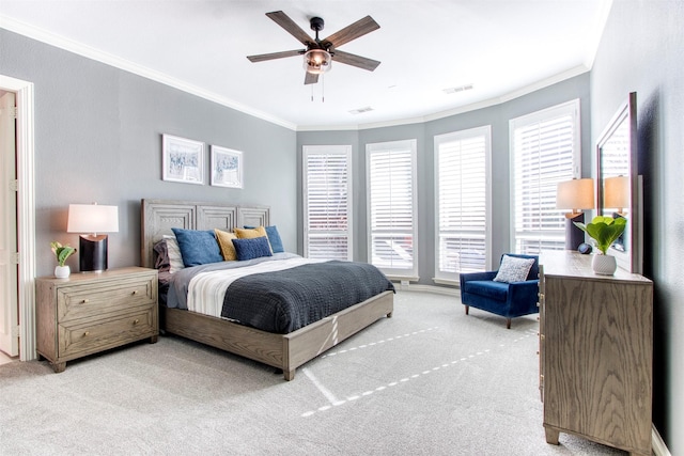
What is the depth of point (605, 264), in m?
1.79
